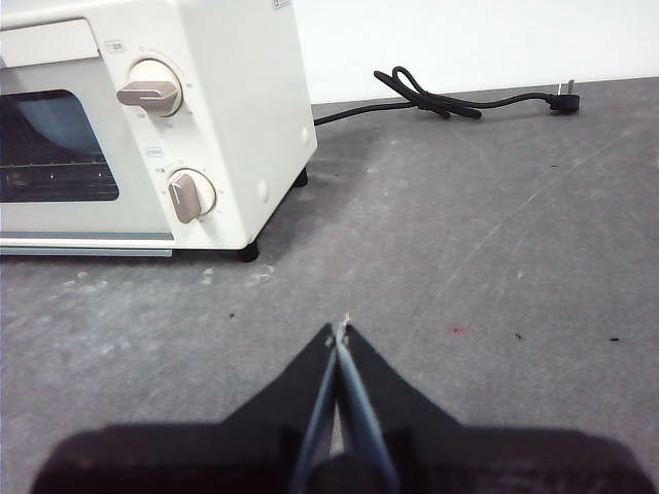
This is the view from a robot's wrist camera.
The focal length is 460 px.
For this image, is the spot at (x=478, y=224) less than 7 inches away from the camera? No
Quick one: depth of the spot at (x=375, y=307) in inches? Approx. 13 inches
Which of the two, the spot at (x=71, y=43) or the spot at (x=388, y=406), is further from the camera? The spot at (x=71, y=43)
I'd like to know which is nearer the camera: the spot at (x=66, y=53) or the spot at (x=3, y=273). The spot at (x=66, y=53)
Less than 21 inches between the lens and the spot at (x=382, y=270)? Yes
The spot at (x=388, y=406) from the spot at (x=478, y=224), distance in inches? Approx. 13 inches
